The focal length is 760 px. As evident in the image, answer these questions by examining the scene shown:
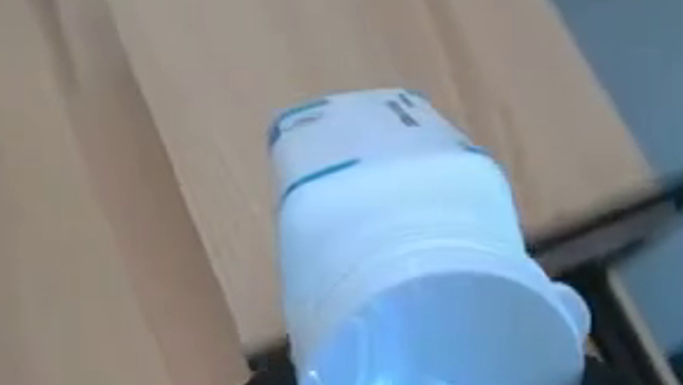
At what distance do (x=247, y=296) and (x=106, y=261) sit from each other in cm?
18.9

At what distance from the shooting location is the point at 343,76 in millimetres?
340

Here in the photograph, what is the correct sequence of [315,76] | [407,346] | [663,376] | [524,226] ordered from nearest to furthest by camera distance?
[407,346] < [524,226] < [315,76] < [663,376]

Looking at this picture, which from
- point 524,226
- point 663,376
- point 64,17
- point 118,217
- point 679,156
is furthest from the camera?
point 679,156

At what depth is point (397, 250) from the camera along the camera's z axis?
0.313 feet

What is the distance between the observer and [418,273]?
0.089 m

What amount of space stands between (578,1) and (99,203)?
1241 millimetres

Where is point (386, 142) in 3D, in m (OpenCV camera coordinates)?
(0.008, -0.008, 0.128)

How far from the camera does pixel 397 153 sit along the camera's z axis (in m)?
0.120

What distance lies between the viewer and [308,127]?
14.3 cm

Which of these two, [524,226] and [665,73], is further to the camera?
[665,73]

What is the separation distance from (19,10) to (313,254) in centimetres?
48.1

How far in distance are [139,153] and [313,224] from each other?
39.1 cm

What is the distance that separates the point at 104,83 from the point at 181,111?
7.71 inches

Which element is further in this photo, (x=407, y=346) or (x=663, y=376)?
(x=663, y=376)

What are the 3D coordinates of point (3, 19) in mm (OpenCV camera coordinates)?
(-224, -113, 516)

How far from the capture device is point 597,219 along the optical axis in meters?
0.290

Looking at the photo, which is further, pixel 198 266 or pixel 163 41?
pixel 198 266

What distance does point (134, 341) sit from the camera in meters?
0.433

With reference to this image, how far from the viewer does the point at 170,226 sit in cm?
46.4

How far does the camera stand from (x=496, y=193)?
0.114 meters

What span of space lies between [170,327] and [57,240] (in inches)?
3.45

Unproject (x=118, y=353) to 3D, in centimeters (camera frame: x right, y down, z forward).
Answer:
(-12.8, 9.2, 43.0)
